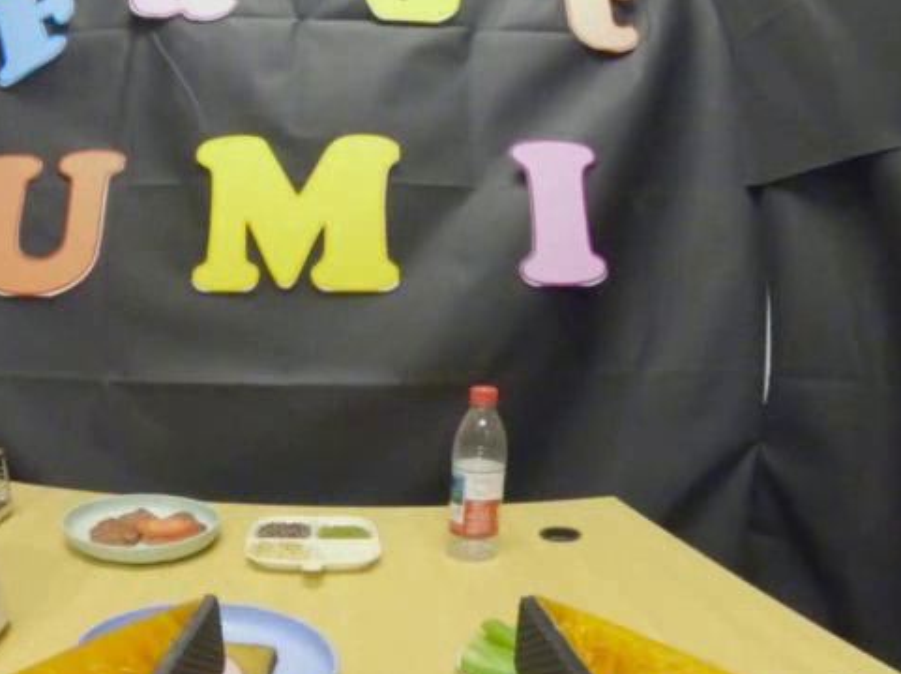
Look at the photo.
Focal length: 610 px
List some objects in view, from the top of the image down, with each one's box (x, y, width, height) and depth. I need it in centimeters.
- yellow letter: [191, 135, 210, 159], 102.1 cm
- plastic bottle: [448, 386, 60, 174], 65.1 cm
- white condiment tray: [244, 515, 138, 58], 65.7 cm

